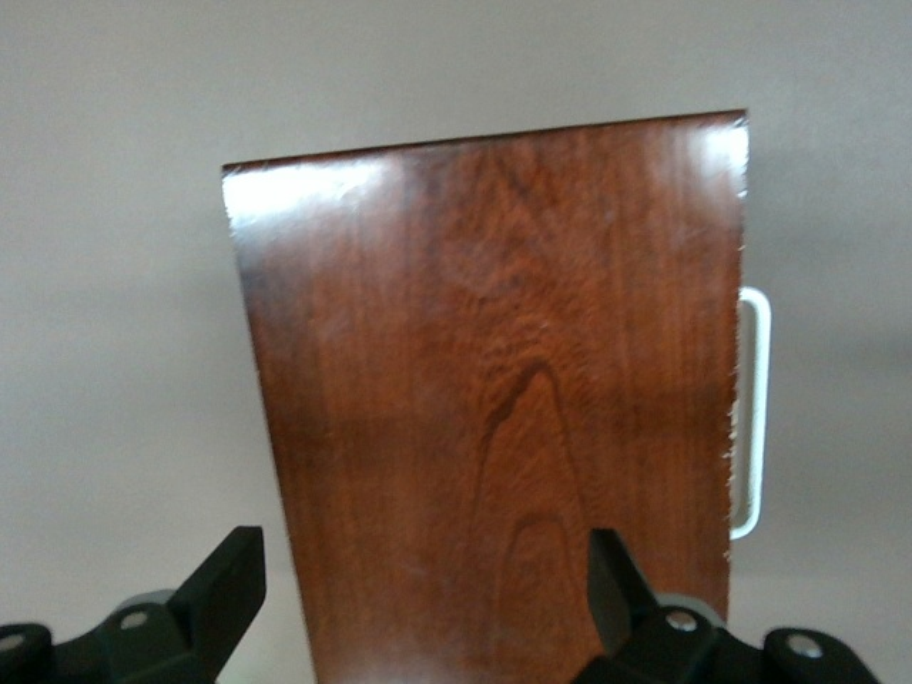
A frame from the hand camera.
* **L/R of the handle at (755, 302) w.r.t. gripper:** right
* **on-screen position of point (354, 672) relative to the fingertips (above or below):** below
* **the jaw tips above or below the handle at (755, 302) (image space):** below
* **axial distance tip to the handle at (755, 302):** 7 in
